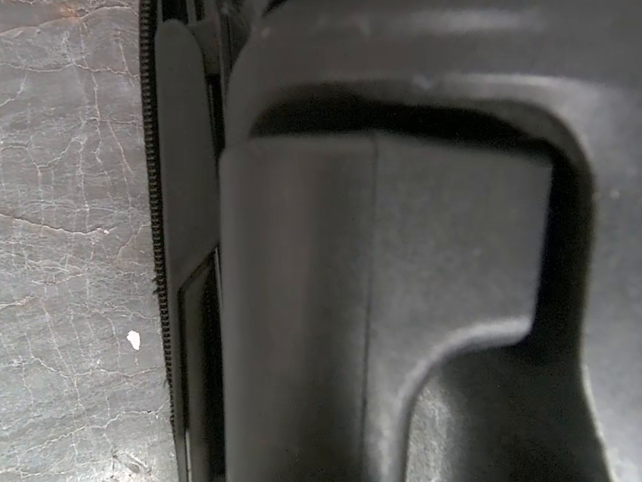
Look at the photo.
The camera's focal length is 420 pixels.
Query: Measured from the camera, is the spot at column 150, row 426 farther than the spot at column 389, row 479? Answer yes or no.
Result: yes
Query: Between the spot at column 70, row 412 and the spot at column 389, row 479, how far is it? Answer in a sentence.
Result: Measured point to point, the spot at column 389, row 479 and the spot at column 70, row 412 are 0.218 m apart.
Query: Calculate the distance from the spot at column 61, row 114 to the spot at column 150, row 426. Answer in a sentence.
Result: The real-world distance between the spot at column 61, row 114 and the spot at column 150, row 426 is approximately 0.161 m.
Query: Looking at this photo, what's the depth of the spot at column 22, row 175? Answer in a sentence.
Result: The depth of the spot at column 22, row 175 is 0.201 m.
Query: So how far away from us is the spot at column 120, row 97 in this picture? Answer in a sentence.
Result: Relative to the camera, the spot at column 120, row 97 sits at a depth of 0.214 m.
